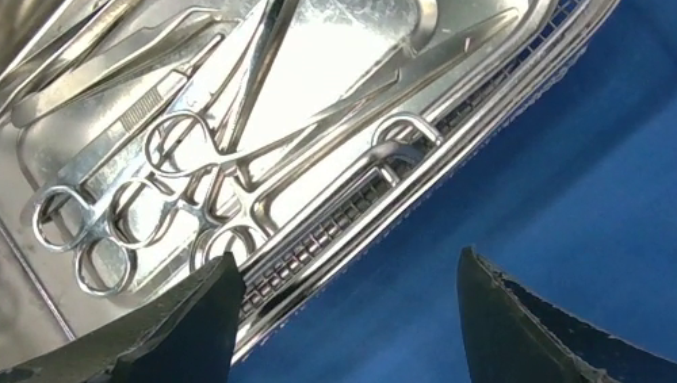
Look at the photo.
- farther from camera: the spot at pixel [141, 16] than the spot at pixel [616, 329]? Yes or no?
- yes
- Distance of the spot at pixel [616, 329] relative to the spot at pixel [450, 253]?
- approximately 5.9 cm
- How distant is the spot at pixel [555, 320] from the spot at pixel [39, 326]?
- approximately 22.9 cm
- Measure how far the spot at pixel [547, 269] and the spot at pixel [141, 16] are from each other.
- approximately 18.6 cm
